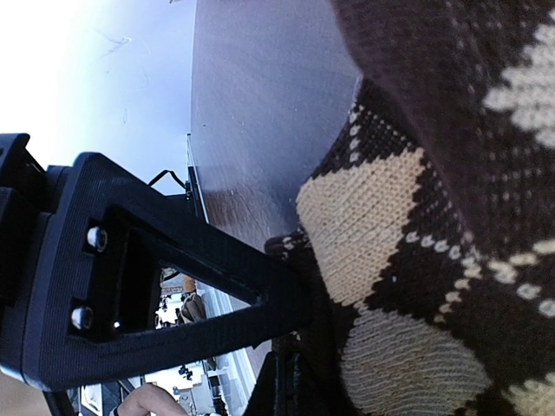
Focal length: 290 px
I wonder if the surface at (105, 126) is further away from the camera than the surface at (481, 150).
yes
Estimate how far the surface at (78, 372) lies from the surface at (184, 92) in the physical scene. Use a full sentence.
The surface at (184, 92) and the surface at (78, 372) are 59.9cm apart.
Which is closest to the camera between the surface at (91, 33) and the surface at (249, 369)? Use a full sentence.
For the surface at (91, 33) versus the surface at (249, 369), closer to the camera is the surface at (249, 369).
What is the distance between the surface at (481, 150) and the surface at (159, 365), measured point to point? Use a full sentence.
The surface at (481, 150) and the surface at (159, 365) sit about 8.4cm from each other.
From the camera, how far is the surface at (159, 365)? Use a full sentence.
The surface at (159, 365) sits 6.3cm from the camera.
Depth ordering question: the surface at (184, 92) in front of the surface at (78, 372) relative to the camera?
no
